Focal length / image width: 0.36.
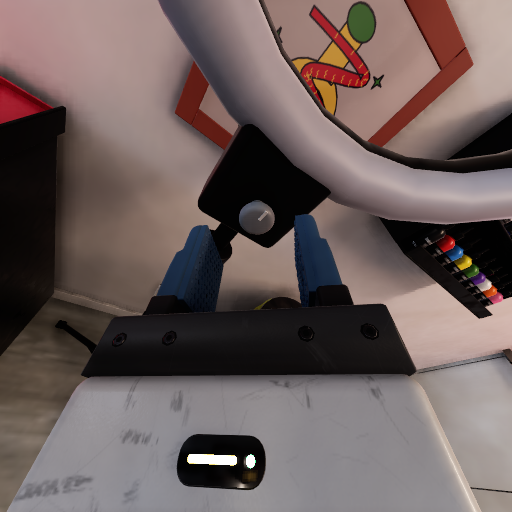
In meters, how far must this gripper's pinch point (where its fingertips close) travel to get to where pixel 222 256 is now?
0.090

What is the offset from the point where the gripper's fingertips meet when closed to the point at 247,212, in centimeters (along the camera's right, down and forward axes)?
(-0.5, -2.2, 0.9)

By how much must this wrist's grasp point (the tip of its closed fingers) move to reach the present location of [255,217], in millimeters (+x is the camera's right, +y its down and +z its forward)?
(0, -19, 11)

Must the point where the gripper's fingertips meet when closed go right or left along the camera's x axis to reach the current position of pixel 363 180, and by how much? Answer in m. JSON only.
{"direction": "right", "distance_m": 0.075}

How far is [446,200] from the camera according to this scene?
14.9cm

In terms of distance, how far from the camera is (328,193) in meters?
0.150

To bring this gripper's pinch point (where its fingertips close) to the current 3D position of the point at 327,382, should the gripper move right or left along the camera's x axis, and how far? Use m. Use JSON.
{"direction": "right", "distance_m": 0.018}

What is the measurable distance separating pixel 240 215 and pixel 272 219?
0.075ft

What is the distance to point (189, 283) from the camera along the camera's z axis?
0.091 m

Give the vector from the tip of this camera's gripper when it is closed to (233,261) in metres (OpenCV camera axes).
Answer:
(-0.068, 0.025, 0.487)

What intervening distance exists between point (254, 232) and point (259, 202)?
23 millimetres

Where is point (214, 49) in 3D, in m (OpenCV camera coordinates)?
(-0.020, -0.098, 0.097)

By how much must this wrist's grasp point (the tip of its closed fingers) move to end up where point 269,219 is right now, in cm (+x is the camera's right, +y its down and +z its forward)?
(1.0, -1.8, 1.2)

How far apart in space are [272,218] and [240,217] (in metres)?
0.023

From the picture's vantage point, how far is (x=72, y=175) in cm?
43.4

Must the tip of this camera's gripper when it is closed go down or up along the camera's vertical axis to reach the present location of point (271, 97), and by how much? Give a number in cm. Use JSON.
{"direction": "up", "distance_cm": 7.7}

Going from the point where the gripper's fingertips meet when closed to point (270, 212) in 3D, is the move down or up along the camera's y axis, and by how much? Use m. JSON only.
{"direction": "up", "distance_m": 0.022}

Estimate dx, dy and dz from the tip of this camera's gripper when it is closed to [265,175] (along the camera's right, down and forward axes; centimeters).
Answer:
(0.7, -4.8, 1.0)

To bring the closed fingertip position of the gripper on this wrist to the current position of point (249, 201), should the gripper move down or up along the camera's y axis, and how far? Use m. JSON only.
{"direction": "up", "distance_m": 0.034}

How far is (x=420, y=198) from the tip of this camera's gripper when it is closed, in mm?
127
